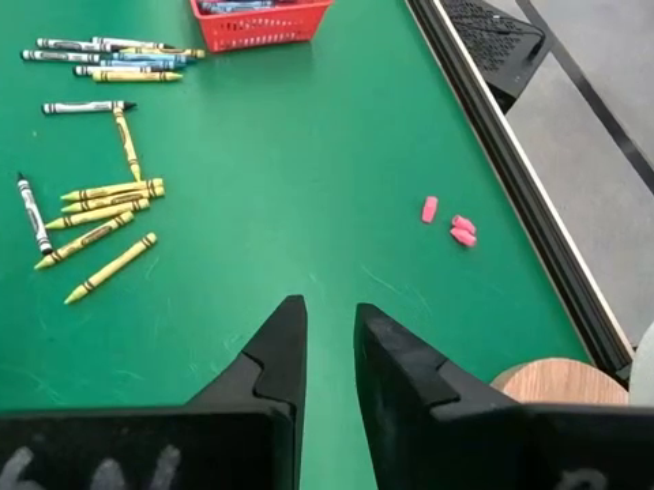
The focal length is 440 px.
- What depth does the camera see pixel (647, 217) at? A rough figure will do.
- Estimated at 1674 millimetres.
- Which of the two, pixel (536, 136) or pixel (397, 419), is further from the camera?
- Pixel (536, 136), I'd say.
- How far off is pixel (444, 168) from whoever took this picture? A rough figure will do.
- About 480 millimetres.
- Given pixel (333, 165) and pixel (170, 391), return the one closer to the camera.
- Should be pixel (170, 391).
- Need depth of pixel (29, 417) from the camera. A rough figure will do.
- About 34 millimetres from the camera.
